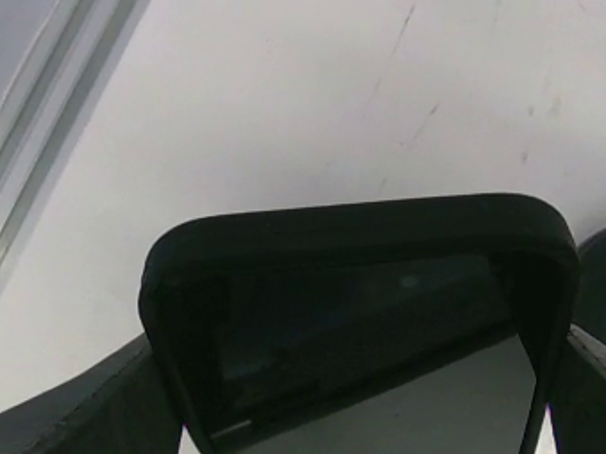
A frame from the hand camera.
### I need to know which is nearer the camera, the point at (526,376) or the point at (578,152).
The point at (526,376) is nearer the lens.

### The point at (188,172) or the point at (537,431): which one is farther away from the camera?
The point at (188,172).

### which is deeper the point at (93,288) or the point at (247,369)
The point at (93,288) is deeper.

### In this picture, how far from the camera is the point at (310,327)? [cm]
Maybe 11.9 centimetres.

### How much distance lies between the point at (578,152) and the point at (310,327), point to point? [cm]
They're about 22.1 centimetres apart.

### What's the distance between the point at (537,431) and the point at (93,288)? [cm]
Around 22.8 centimetres, point to point.

